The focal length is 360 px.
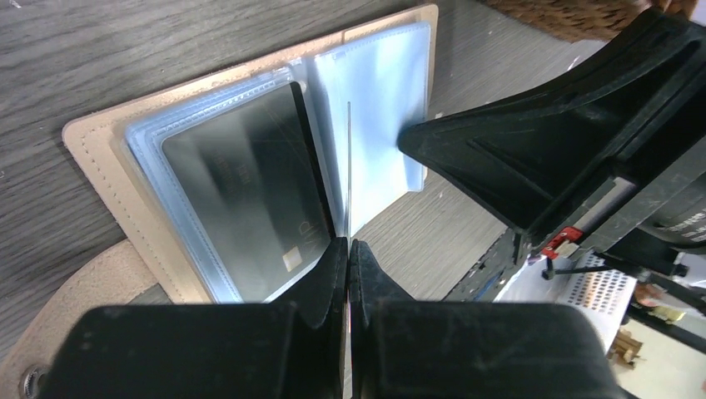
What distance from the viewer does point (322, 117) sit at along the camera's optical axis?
15.1 cm

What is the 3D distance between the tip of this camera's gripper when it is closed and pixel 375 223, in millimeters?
72

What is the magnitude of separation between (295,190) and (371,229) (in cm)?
7.9

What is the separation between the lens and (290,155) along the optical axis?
145 mm

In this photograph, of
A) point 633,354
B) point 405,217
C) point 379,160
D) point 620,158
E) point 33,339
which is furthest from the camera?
point 633,354

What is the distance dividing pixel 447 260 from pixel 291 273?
0.624 ft

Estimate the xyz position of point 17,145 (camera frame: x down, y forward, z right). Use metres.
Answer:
(-0.014, 0.093, -0.087)

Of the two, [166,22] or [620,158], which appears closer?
[166,22]

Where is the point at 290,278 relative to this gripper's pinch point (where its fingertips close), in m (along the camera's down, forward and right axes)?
(0.018, 0.017, -0.026)

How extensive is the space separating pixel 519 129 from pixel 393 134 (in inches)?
2.33

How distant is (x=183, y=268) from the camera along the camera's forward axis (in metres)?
0.133

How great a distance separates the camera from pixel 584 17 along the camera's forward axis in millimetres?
205

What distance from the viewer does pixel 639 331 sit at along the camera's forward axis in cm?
384.3

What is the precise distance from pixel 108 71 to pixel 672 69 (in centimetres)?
18.3

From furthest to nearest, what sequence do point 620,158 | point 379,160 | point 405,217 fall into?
point 405,217
point 379,160
point 620,158

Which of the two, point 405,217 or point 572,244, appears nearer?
point 572,244

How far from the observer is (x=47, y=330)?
4.32 inches

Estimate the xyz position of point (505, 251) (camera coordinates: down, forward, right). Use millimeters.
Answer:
(61, 426, 182)

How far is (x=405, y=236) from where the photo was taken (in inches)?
9.90

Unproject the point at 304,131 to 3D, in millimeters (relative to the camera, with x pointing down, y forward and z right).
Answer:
(-28, 145, -20)

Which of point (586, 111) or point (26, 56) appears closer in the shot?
point (26, 56)

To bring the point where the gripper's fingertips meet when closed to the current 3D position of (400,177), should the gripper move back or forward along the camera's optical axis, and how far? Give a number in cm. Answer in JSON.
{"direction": "forward", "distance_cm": 5.8}

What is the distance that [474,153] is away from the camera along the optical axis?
7.01 inches

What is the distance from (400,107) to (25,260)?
15.5 cm

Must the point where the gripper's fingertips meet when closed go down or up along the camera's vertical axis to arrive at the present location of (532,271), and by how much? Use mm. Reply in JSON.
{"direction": "down", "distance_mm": 92}

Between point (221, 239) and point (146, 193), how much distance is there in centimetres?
3.2

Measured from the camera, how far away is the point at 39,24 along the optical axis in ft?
0.288
